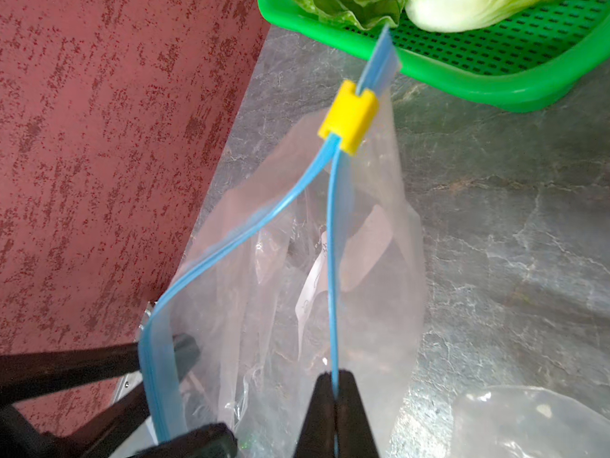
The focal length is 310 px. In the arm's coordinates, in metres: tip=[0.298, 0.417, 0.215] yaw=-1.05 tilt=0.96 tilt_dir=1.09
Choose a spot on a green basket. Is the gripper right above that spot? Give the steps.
Green basket: at (565, 34)
Where the gripper would land: (483, 351)
Gap right in the image ~ 0.094 m
Gap up in the image ~ 0.228 m
Image right, in the arm's axes = (cos(yaw), sin(yaw)) = (cos(-1.05), sin(-1.05)) = (0.498, -0.867)
Image up, in the arm's axes = (-sin(yaw), cos(yaw)) = (0.867, 0.498)
Move = gap right * image right + gap up * image up = 0.094 * (0.498, -0.867) + 0.228 * (0.867, 0.498) = (0.244, 0.032) m
Goal = tip + move = (0.298, 0.417) + (0.244, 0.032) = (0.542, 0.449) m
Distance to move = sqrt(0.244**2 + 0.032**2) = 0.246 m
Lined up (within 0.02 m)? 0.246 >= 0.02, so no
